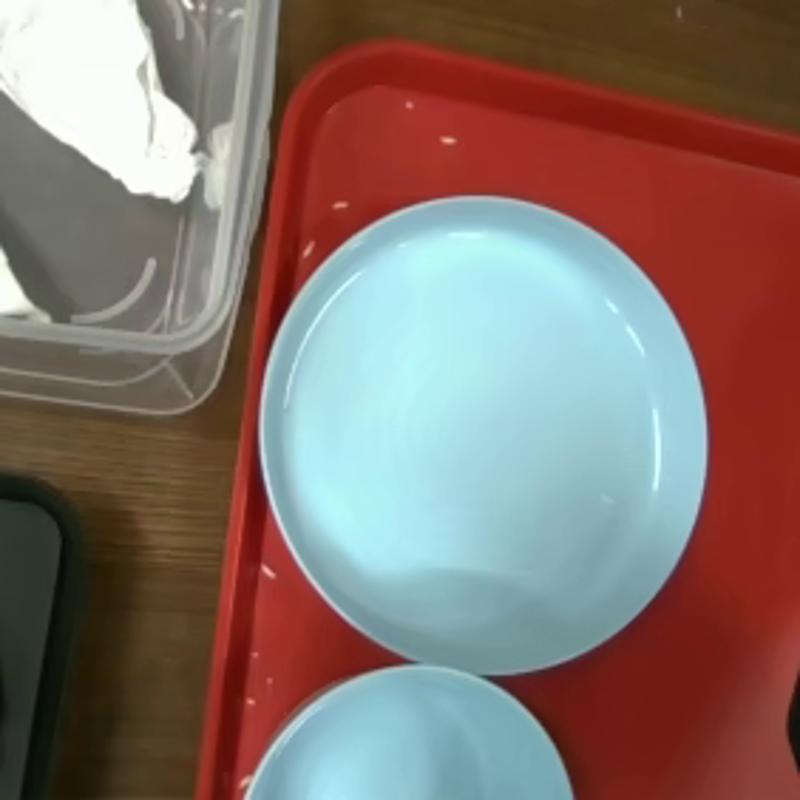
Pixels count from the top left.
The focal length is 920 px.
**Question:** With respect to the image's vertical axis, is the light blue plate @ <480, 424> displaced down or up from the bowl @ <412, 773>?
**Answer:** Up.

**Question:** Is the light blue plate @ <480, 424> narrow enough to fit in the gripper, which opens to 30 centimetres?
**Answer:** Yes.

